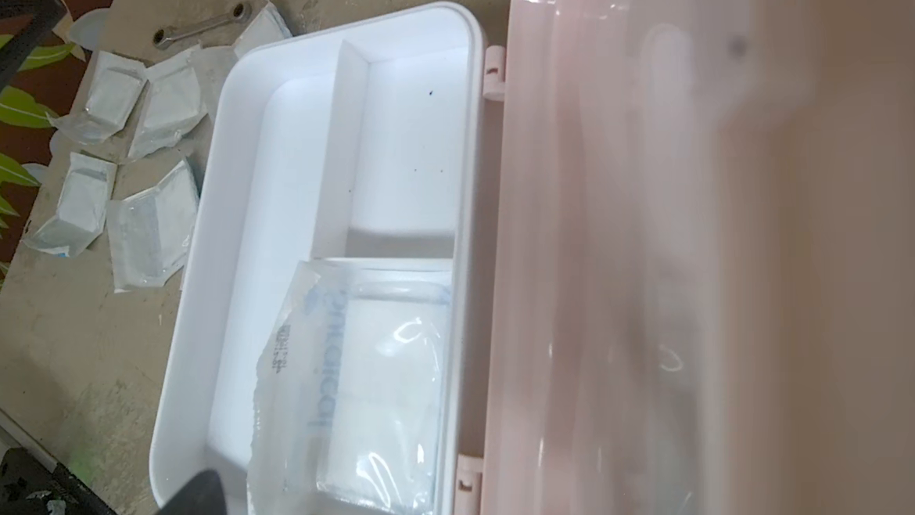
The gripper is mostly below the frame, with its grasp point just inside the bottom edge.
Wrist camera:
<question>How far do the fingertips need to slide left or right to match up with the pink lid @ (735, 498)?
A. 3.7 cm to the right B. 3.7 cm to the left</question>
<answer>A</answer>
